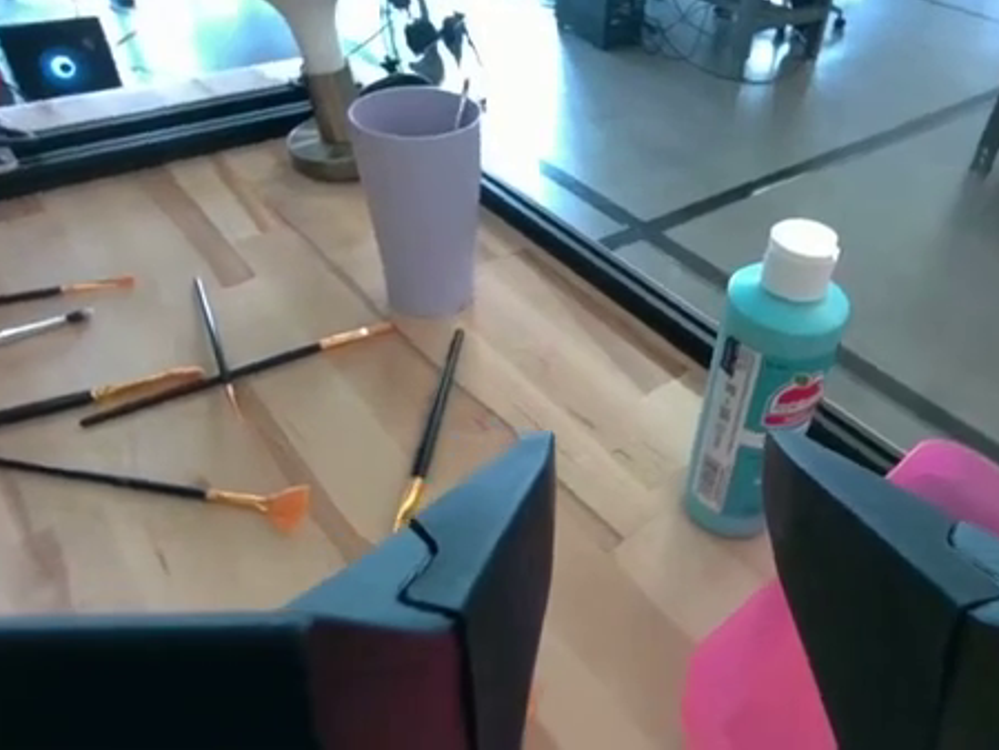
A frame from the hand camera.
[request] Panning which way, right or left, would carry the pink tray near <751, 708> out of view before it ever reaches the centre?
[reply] Left
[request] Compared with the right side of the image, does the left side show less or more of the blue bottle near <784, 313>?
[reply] Less
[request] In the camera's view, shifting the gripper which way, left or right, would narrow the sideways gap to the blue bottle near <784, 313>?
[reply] Right
